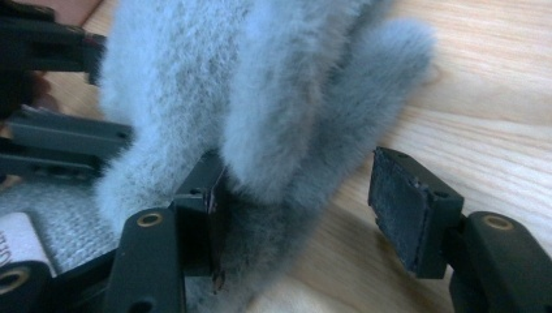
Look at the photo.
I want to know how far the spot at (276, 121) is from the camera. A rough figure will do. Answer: Looks like 9 centimeters.
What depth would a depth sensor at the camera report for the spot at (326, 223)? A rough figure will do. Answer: I'd say 11 centimeters.
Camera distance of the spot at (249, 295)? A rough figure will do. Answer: Roughly 11 centimeters from the viewpoint.
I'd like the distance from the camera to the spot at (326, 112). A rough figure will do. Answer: I'd estimate 11 centimeters.
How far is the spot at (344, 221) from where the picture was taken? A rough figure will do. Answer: Approximately 11 centimeters.
